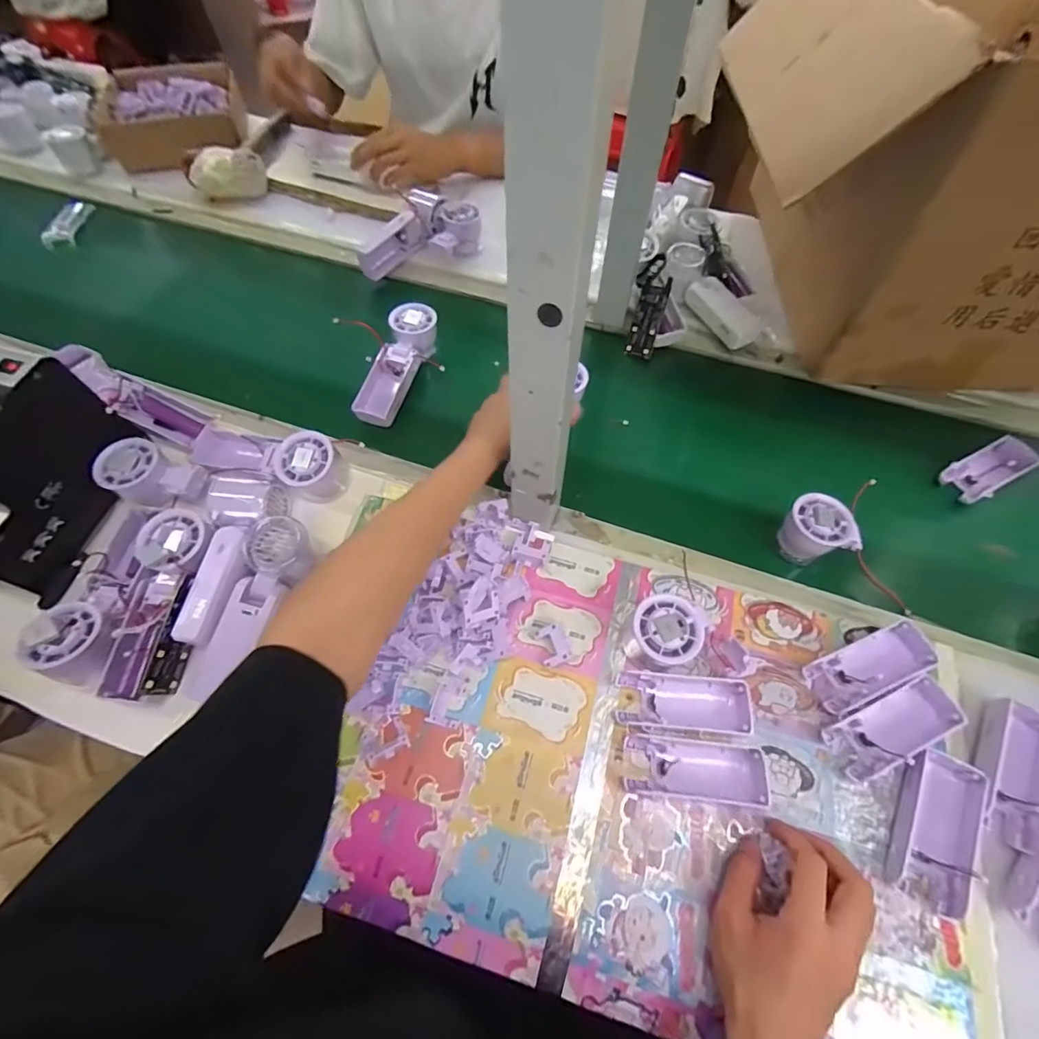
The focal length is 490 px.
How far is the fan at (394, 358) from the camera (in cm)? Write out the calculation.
Opposite edges: (423, 304), (373, 425)
Real size ≈ 16.6 cm
Apparent size = √((423 - 373)² + (425 - 304)²) = 131 px
Depth = focal length · real size / apparent size = 490 · 16.6 / 131 = 62.1 cm
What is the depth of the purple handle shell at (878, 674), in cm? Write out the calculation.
Opposite edges: (813, 696), (927, 639)
Real size ≈ 11.3 cm
Apparent size = √((927 - 813)² + (696 - 639)²) = 127 px
Depth = focal length · real size / apparent size = 490 · 11.3 / 127 = 43.6 cm
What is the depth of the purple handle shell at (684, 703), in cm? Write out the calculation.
Opposite edges: (618, 709), (753, 721)
Real size ≈ 11.7 cm
Apparent size = √((753 - 618)² + (721 - 709)²) = 136 px
Depth = focal length · real size / apparent size = 490 · 11.7 / 136 = 42.2 cm
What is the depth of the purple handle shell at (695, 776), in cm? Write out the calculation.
Opposite edges: (622, 763), (767, 779)
Real size ≈ 11.9 cm
Apparent size = √((767 - 622)² + (779 - 763)²) = 146 px
Depth = focal length · real size / apparent size = 490 · 11.9 / 146 = 39.9 cm
